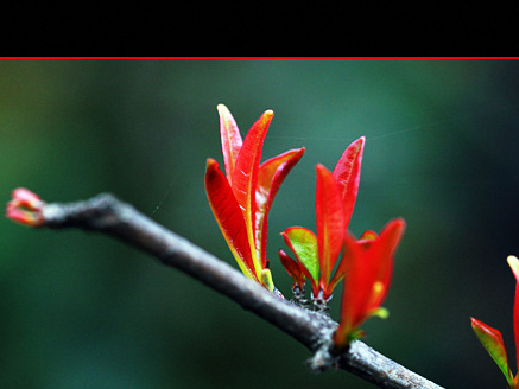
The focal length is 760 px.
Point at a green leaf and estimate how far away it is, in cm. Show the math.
Location: (493, 346)
Edge pixels: (473, 318), (513, 382)
Size in pixels = sqrt((513 - 473)^2 + (382 - 318)^2) = 75 px
Real size: about 1.1 cm
Depth = focal length * real size / size in pixels = 760 * 1.1 / 75 = 11.1 cm
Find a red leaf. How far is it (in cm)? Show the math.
Location: (249, 170)
Edge pixels: (251, 243), (265, 112)
Size in pixels = sqrt((265 - 251)^2 + (243 - 112)^2) = 132 px
Real size: about 1.8 cm
Depth = focal length * real size / size in pixels = 760 * 1.8 / 132 = 10.4 cm
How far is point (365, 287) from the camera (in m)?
0.09
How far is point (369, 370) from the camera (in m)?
0.10
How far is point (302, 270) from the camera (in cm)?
11.1
